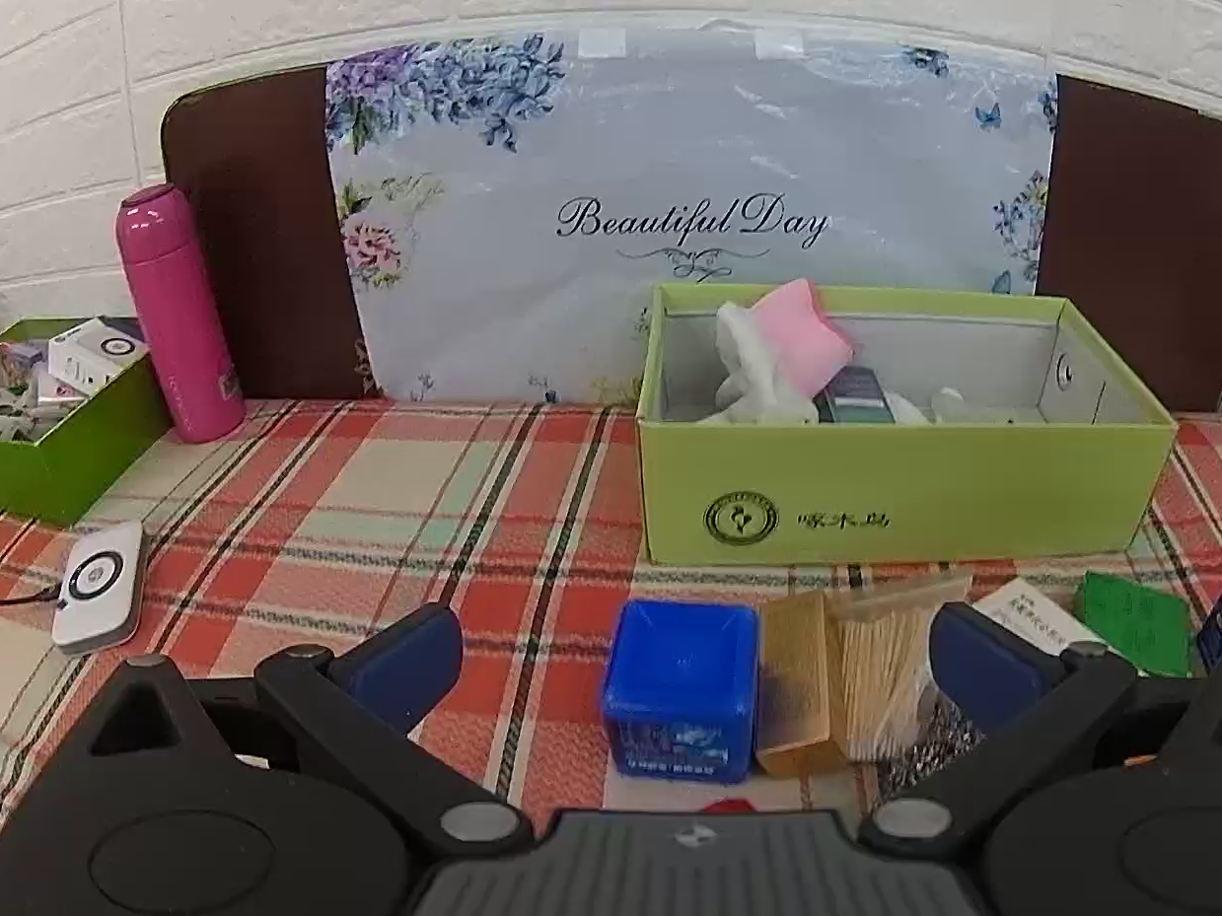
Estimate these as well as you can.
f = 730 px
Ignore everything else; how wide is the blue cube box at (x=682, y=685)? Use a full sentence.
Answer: The span of the blue cube box at (x=682, y=685) from edge to edge is 5.6 cm.
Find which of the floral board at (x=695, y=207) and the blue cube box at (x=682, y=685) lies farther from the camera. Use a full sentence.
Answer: Of the floral board at (x=695, y=207) and the blue cube box at (x=682, y=685), the more remote from the camera is the floral board.
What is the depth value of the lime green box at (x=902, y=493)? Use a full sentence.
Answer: The lime green box at (x=902, y=493) is at a depth of 34.6 cm.
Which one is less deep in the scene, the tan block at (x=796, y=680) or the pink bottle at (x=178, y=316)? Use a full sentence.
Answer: Of the two, the tan block at (x=796, y=680) and the pink bottle at (x=178, y=316), the one nearest the camera is the tan block.
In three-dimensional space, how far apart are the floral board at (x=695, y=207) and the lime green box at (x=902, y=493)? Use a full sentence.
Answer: The lime green box at (x=902, y=493) lies at a distance from the floral board at (x=695, y=207) of about 22.7 cm.
